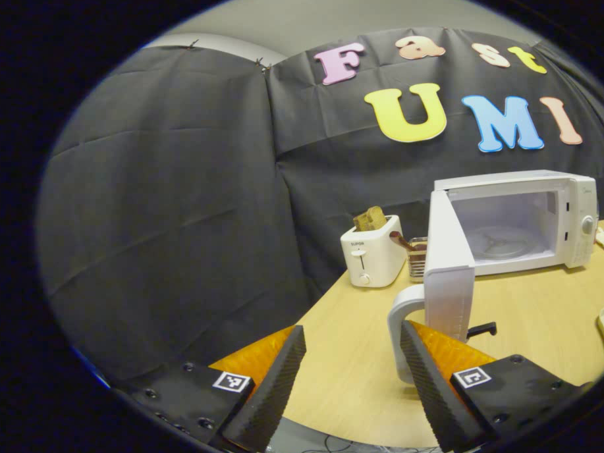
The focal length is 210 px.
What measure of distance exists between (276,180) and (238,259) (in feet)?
1.41

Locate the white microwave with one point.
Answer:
(520, 217)

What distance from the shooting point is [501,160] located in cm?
52.5

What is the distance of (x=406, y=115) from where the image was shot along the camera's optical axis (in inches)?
27.77

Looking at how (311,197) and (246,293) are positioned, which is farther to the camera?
(311,197)

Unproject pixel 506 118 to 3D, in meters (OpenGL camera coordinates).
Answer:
(0.821, 0.561, -0.452)

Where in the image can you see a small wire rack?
[415,257]

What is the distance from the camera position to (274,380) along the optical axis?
7.4cm

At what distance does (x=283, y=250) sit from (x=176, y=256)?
47.2cm

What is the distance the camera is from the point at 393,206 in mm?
797

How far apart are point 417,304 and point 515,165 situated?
93.0 centimetres

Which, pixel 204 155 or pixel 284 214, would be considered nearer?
pixel 204 155

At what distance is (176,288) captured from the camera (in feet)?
2.05

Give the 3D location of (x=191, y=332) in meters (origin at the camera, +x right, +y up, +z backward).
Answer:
(-0.447, -0.434, -0.621)

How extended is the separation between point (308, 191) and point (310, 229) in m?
0.20

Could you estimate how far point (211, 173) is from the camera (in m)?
0.75

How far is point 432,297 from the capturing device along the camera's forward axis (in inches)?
4.24

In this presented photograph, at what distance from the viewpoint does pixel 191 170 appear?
69.4 cm

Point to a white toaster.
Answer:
[371, 257]

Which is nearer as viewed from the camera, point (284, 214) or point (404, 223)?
point (404, 223)
